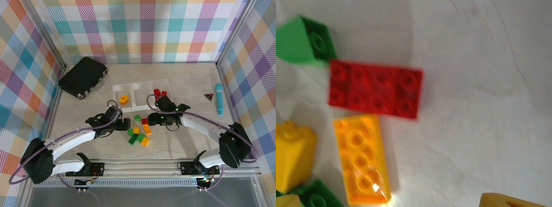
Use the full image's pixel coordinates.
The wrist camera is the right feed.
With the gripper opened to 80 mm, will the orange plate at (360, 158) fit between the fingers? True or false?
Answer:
true
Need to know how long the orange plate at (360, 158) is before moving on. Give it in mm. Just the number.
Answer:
64
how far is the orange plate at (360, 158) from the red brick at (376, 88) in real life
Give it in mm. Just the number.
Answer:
54
